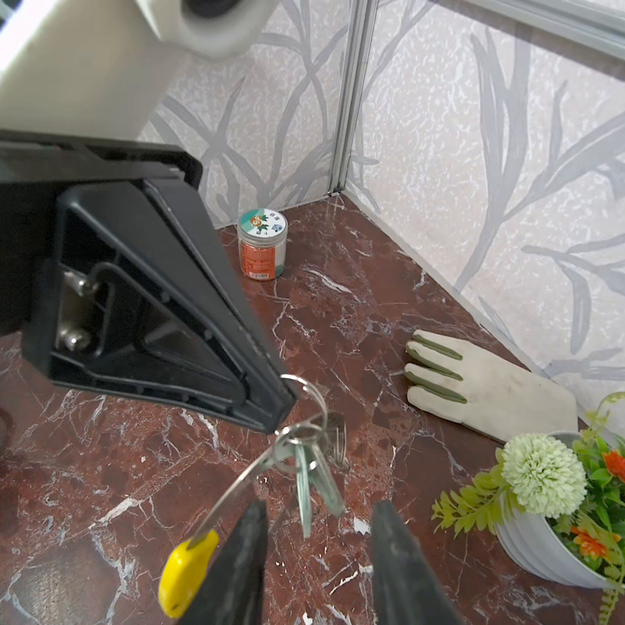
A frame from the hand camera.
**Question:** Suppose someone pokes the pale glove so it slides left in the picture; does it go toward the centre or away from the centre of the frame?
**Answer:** Toward the centre.

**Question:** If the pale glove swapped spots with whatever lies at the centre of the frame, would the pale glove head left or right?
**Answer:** Left.

